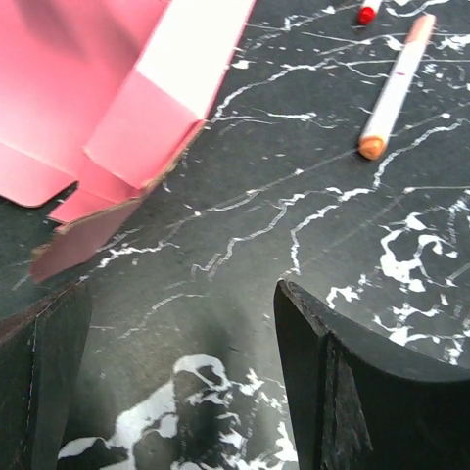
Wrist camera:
Prompt: If the gripper shifted slightly left, as seen from its camera, would its distance to the orange-tipped marker located at column 379, row 127 become smaller or larger?
1. larger 2. smaller
Response: 1

Prompt: To remove the red cap located at column 361, row 19 from the shot by discarding one half, left or right, which half goes?
1. left 2. right
Response: 2

Prompt: For the orange-tipped marker located at column 379, row 127 to stay on its side of the gripper but get farther away, must it move right or left in the camera's view?
1. right 2. left
Response: 1

